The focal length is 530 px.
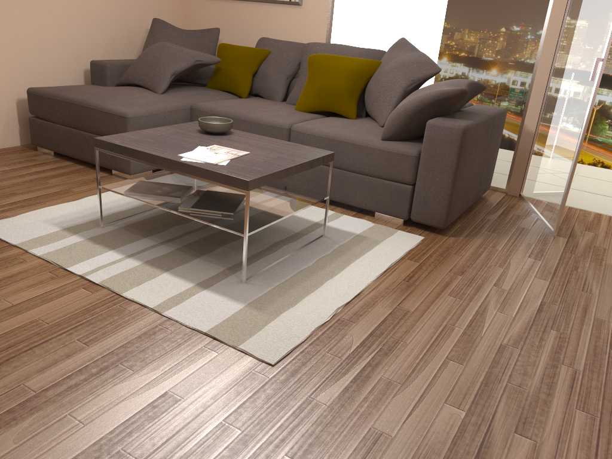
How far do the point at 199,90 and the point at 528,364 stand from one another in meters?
3.75

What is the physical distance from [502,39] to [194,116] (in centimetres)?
264

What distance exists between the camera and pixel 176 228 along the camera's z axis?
332cm

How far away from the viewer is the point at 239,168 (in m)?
2.70

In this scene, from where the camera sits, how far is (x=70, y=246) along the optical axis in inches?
116

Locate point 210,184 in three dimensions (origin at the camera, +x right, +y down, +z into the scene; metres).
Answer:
(-0.60, -0.28, 3.34)

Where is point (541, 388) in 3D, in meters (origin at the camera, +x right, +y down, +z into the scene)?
(0.95, 0.64, 2.13)

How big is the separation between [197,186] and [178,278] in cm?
77

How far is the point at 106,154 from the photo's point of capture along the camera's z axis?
164 inches

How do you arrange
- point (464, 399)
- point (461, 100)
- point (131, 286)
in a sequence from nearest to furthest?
point (464, 399)
point (131, 286)
point (461, 100)

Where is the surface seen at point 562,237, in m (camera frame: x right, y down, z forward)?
(1.83, 0.06, 3.79)

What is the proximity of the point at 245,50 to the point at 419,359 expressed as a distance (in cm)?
372

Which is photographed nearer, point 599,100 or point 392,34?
point 392,34

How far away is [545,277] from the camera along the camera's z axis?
10.3ft

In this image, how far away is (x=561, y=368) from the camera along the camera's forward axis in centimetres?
228

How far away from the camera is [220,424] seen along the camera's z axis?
1.80 m

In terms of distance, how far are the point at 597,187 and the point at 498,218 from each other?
1.81 m

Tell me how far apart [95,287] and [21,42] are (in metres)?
3.10

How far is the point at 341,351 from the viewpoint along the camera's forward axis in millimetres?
2254

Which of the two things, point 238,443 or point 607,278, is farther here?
point 607,278

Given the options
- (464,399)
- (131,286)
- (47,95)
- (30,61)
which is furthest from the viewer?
(30,61)

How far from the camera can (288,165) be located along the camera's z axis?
284 cm

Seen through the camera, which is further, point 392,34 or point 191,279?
point 392,34
